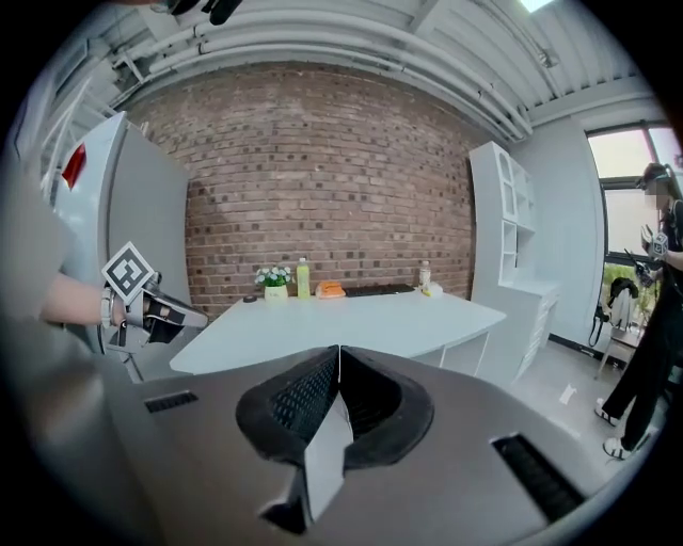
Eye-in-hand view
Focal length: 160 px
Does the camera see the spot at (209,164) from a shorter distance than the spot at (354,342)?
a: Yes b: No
b: No
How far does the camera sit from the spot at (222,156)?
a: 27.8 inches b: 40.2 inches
a: 27.8 inches
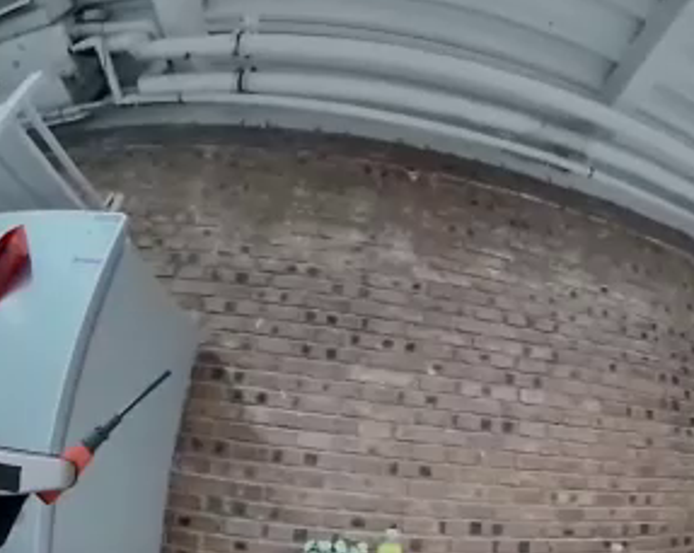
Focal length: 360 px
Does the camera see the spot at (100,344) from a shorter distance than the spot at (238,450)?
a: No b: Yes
b: Yes
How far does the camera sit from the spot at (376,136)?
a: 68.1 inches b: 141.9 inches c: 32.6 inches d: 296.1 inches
a: 68.1 inches
